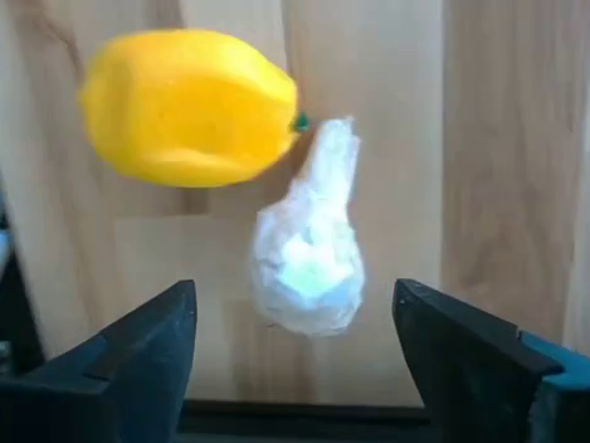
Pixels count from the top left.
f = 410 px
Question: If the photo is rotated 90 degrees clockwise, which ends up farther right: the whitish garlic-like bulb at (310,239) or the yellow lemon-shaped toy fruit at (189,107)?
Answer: the yellow lemon-shaped toy fruit

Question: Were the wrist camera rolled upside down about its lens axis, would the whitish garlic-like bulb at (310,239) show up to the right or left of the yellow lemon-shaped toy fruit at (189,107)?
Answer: left

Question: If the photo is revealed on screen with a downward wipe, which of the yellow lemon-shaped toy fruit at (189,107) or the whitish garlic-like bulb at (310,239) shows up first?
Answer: the yellow lemon-shaped toy fruit

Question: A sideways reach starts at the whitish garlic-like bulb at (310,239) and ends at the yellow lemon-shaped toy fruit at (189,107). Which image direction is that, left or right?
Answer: left

